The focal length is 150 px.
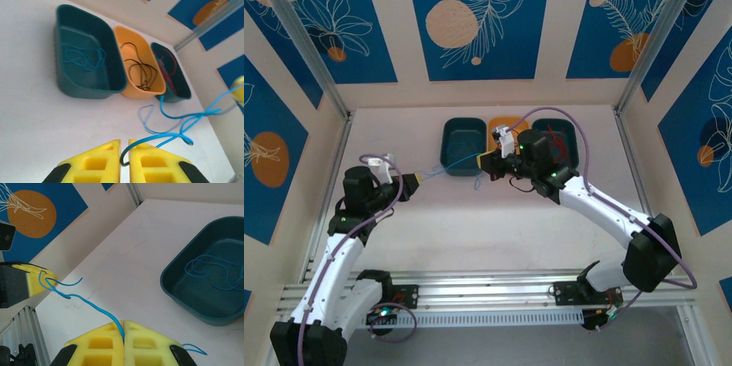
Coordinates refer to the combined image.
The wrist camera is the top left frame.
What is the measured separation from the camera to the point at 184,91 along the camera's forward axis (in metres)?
0.595

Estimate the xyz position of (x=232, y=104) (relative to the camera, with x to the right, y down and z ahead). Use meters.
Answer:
(0.526, 0.064, 0.711)

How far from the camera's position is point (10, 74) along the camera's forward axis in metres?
0.277

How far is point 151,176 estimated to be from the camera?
0.059 metres

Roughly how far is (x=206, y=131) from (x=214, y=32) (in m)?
0.519

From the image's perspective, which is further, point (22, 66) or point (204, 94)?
point (204, 94)

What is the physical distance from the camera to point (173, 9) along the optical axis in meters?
0.656

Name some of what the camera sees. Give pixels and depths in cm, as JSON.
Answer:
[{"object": "tabletop", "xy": [38, 125], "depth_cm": 26.6}, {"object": "white worktop", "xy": [57, 122], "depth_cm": 29.0}]

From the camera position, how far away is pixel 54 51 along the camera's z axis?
35.9 centimetres

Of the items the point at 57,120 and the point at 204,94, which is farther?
the point at 204,94

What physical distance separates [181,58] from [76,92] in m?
0.788

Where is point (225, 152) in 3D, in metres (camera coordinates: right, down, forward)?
(0.503, 0.298, 0.719)

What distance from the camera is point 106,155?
0.234 ft

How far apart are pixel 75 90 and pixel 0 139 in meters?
0.138

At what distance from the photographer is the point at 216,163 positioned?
0.578 metres

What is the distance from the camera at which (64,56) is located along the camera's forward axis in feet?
1.210

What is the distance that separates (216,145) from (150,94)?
0.459 meters

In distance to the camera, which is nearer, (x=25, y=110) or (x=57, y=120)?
(x=25, y=110)
